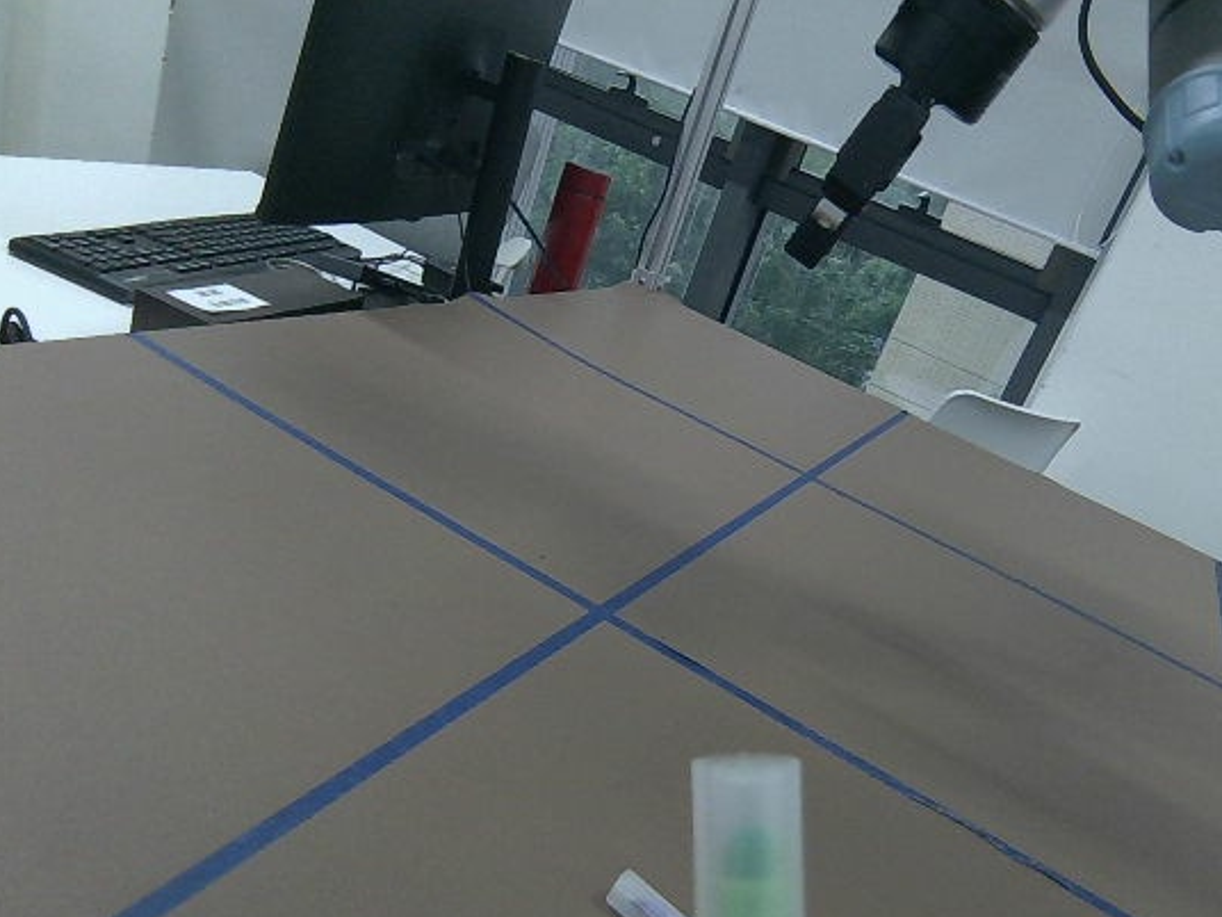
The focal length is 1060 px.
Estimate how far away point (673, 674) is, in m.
0.593
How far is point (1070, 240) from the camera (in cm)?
235.4
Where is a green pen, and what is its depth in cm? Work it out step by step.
Location: (748, 797)
Edges: (697, 914), (804, 912)
Apparent size = √((804 − 697)² + (914 − 912)²) = 107 px
Real size ≈ 1.5 cm
Depth = focal length × real size ÷ apparent size = 1060 × 1.5 ÷ 107 = 14.9 cm
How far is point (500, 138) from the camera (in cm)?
116.9
